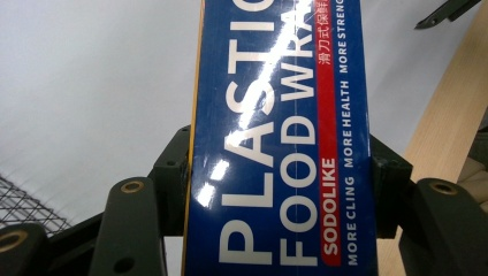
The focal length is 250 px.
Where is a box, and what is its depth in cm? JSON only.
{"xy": [280, 220], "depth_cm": 7.3}
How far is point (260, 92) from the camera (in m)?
0.084
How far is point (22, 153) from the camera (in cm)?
21.4
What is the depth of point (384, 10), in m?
0.294
